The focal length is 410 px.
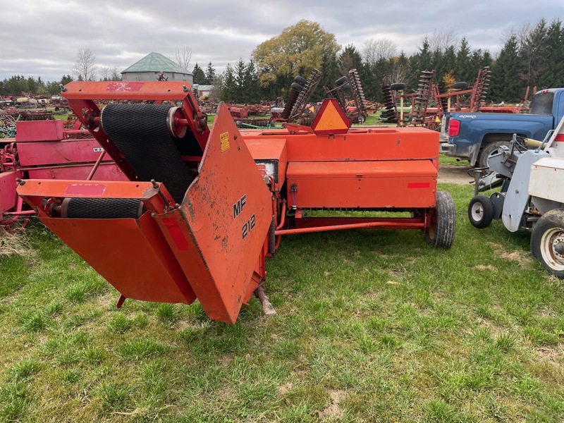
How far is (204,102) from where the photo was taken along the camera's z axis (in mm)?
37062

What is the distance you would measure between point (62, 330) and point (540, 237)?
4758mm

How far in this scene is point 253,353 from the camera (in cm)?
304

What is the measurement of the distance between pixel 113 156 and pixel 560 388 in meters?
3.27

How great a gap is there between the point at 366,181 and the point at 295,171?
2.63 feet

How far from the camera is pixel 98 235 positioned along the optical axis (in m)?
2.23

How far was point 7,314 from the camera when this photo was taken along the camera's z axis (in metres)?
3.68

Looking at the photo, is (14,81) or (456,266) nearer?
(456,266)

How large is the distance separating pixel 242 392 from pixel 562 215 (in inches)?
142

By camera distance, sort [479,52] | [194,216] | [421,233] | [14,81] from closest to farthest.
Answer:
[194,216] → [421,233] → [479,52] → [14,81]

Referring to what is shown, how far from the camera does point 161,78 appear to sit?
13.2 feet

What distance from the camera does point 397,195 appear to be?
4.54m

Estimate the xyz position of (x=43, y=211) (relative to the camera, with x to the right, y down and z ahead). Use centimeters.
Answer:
(-127, 0, 217)

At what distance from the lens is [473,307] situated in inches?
144

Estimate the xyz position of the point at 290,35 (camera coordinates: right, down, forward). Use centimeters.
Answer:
(108, -2148, 5003)

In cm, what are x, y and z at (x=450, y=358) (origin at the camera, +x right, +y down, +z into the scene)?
(120, 105, 293)

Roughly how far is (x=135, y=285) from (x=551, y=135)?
5.40 meters

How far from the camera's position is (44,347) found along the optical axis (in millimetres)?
3135

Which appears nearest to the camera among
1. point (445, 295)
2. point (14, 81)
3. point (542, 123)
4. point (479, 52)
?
point (445, 295)

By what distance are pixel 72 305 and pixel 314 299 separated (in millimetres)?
2271

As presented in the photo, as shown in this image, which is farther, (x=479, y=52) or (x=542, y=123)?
(x=479, y=52)

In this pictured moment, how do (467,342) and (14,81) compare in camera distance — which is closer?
(467,342)

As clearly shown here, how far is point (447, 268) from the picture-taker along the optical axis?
450 cm
